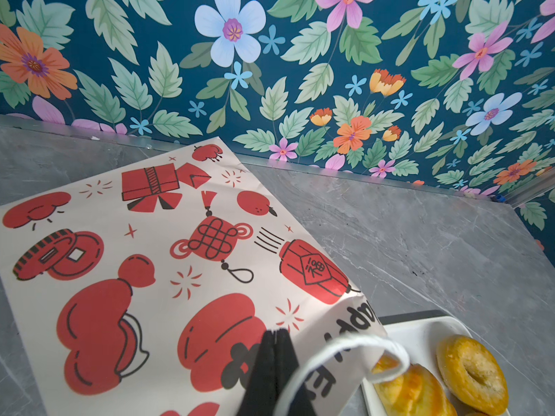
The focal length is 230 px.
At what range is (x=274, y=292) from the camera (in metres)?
0.14

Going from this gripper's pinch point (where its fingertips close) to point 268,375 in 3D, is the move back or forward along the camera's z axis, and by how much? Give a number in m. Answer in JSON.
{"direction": "back", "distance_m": 0.024}

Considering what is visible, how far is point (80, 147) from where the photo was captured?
34.8 centimetres

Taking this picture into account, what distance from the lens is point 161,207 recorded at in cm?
19.1

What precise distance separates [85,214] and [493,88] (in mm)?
610

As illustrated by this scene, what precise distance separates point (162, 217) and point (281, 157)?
0.33m

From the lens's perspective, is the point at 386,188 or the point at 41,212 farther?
the point at 386,188

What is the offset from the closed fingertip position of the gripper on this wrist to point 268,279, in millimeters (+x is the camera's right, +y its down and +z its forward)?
(-5, -9, 56)

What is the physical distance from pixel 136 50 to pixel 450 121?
547 millimetres

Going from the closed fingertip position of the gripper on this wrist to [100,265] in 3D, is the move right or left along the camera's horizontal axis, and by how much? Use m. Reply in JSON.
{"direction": "left", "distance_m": 0.115}

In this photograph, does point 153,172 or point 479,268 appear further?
point 479,268

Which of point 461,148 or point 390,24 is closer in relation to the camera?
point 390,24

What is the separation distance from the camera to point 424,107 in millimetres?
426

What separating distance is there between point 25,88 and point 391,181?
0.68 meters

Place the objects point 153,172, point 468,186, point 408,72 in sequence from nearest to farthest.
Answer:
point 153,172 → point 408,72 → point 468,186

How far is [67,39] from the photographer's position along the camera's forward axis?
293mm

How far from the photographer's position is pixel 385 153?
0.51m

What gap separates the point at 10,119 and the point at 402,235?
68.9 centimetres

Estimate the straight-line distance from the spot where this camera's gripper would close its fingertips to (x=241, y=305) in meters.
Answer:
0.05

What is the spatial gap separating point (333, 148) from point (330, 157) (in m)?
0.02

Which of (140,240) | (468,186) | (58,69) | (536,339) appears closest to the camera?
(140,240)

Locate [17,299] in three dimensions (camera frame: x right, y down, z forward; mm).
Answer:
(-151, 50, 133)

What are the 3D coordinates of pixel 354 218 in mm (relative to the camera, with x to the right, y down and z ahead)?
(146, 20, 441)

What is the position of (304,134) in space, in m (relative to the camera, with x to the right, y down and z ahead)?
(0.050, -0.131, 0.444)

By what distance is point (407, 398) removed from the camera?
0.26 meters

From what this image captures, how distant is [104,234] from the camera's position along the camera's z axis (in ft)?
0.55

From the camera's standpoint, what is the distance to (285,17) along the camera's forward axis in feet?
0.98
